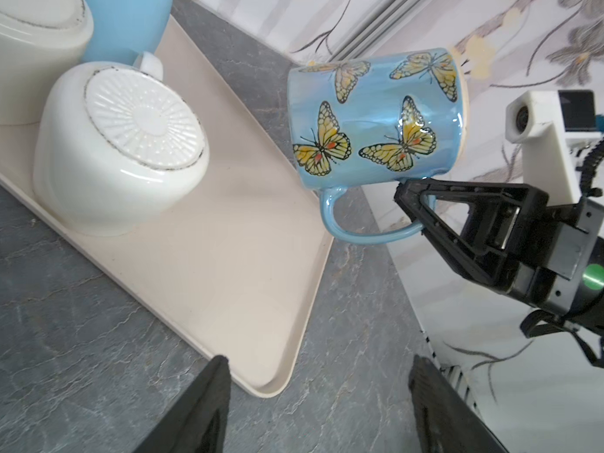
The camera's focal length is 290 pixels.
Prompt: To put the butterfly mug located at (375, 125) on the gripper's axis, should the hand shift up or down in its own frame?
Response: up

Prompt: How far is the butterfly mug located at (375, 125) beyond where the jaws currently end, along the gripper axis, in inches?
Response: approximately 4.8 inches

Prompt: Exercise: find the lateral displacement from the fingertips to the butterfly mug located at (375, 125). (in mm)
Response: right by 35 millimetres

